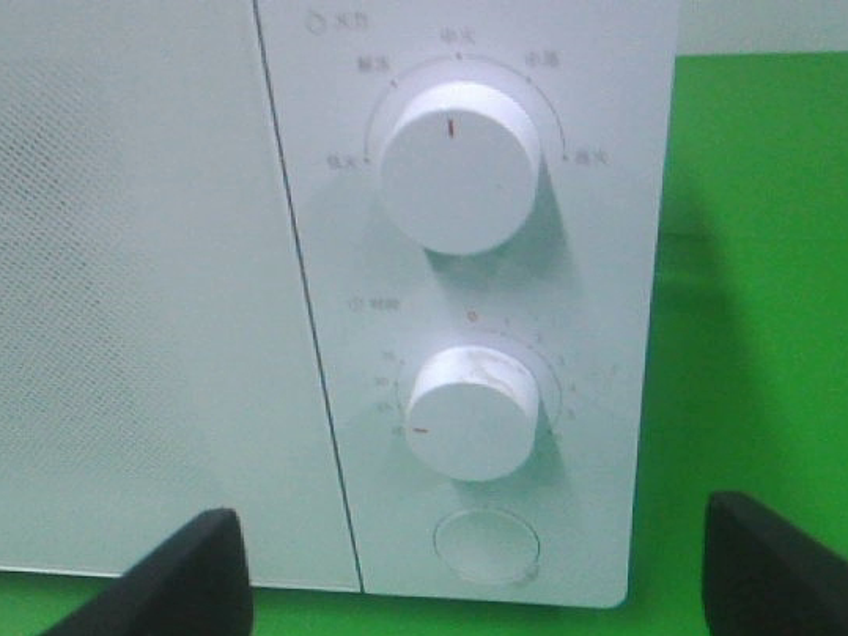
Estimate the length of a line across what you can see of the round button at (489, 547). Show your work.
Physical size ≈ 3.5 cm
Edge pixels: (435, 547), (538, 547)
Apparent size = 538 − 435 = 103 px
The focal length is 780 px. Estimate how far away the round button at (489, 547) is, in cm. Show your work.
Distance from the camera = focal length × physical size / apparent size = 780 × 3.5 / 103 = 26.5 cm
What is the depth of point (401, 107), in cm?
18.5
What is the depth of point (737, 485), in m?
0.33
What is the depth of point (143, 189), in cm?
20.6
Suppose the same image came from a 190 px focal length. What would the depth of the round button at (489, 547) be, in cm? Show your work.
Distance from the camera = focal length × physical size / apparent size = 190 × 3.5 / 103 = 6.5 cm
